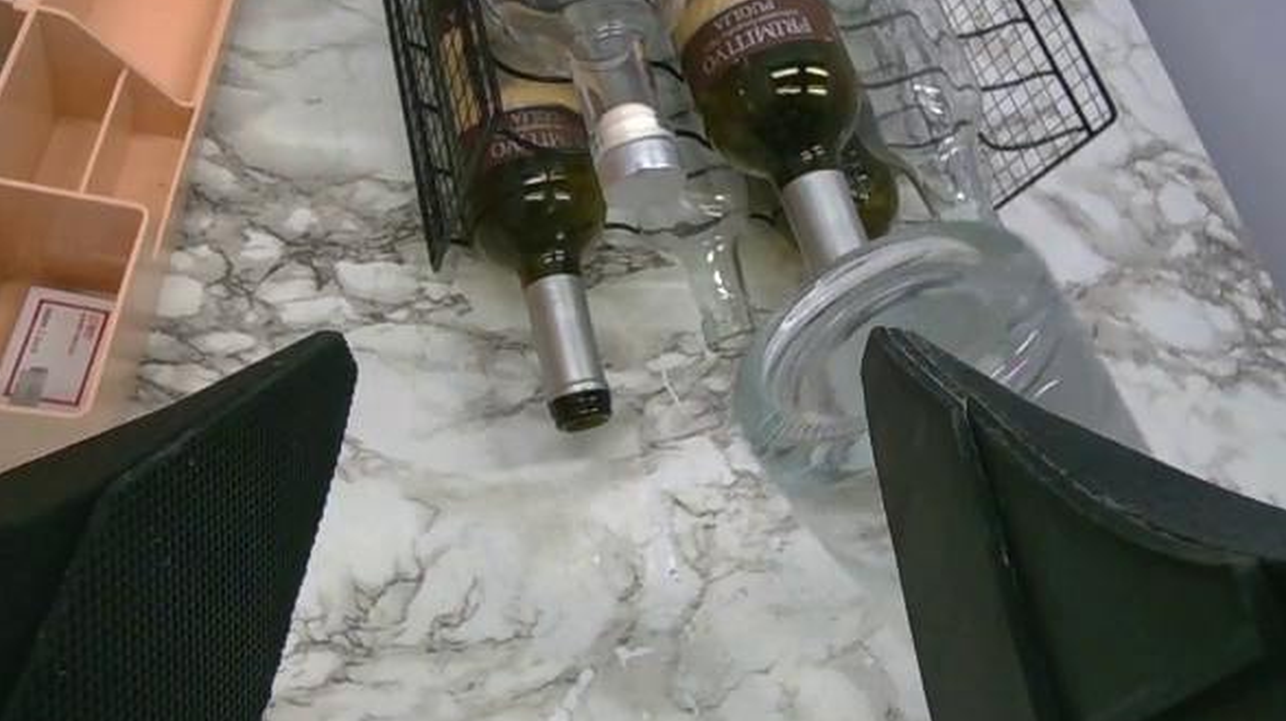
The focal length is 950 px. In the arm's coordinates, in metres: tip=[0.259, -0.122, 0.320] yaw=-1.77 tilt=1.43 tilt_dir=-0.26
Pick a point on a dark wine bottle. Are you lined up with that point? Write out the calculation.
Dark wine bottle: at (530, 202)
Spot straight below the gripper: (346, 633)
Error right in the image ≈ 0.047 m
Error up in the image ≈ 0.183 m
Image right, in the arm's axes = (cos(yaw), sin(yaw)) = (cos(-1.77), sin(-1.77)) = (-0.198, -0.980)
Image up, in the arm's axes = (-sin(yaw), cos(yaw)) = (0.980, -0.198)
Move = error right · image right + error up · image up = 0.047 · (-0.198, -0.980) + 0.183 · (0.980, -0.198) = (0.170, -0.082) m
Goal = tip + move = (0.259, -0.122) + (0.170, -0.082) = (0.429, -0.204) m
Length of the move = √(0.170² + (-0.082)²) = 0.189 m
Lined up (within 0.02 m)? 0.189 ≥ 0.02, so no
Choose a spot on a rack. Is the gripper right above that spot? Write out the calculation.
Rack: at (73, 49)
Spot straight below the gripper: (346, 633)
Error right in the image ≈ -0.155 m
Error up in the image ≈ 0.210 m
Image right, in the arm's axes = (cos(yaw), sin(yaw)) = (cos(-1.77), sin(-1.77)) = (-0.198, -0.980)
Image up, in the arm's axes = (-sin(yaw), cos(yaw)) = (0.980, -0.198)
Move = error right · image right + error up · image up = -0.155 · (-0.198, -0.980) + 0.210 · (0.980, -0.198) = (0.236, 0.110) m
Goal = tip + move = (0.259, -0.122) + (0.236, 0.110) = (0.495, -0.012) m
Length of the move = √(0.236² + 0.110²) = 0.260 m
Lined up (within 0.02 m)? 0.260 ≥ 0.02, so no
